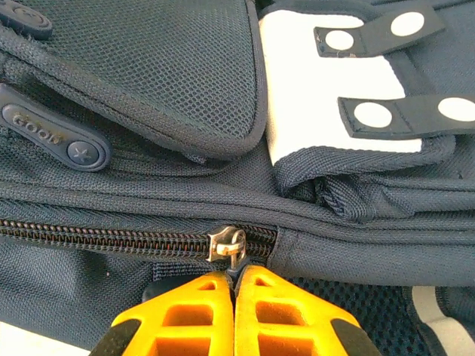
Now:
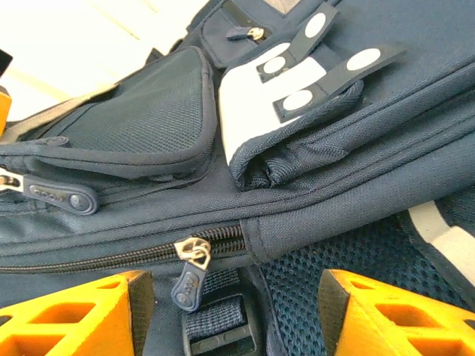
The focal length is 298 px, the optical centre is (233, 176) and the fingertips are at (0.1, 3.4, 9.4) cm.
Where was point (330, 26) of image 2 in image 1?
[426, 37]
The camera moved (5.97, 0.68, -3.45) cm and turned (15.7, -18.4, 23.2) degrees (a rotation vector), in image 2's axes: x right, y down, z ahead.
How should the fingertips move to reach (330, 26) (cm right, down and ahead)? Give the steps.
Match in image 1: (426, 37)
Lens distortion: small
Corrected for the turn = (426, 37) rotated by (-15.7, 18.4, -23.2) degrees = (485, 13)
Parallax in x = 485 - 330 = 155 px
Pixels from centre = 485 - 233 = 252 px
Depth = (focal length * move right - pixels from centre * move ahead) / parallax = (298 * 5.97 - 252 * (-3.45)) / 155 = (1779.06 - (-869.4)) / 155 = 2648.46 / 155 = 17.1 cm
Right of the camera = (x - centre x) * depth / focal length = (330 - 233) * 17.1 / 298 = 5.6 cm
Down from the camera = (y - centre y) * depth / focal length = (26 - 176) * 17.1 / 298 = -8.6 cm
From the fingertips = (right, down, depth) - fingertips = (5.6, -8.6, 17.1) - (0.1, 3.4, 9.4) = (5.5, -12.0, 7.7) cm
Would closing now pinch that exact spot? no
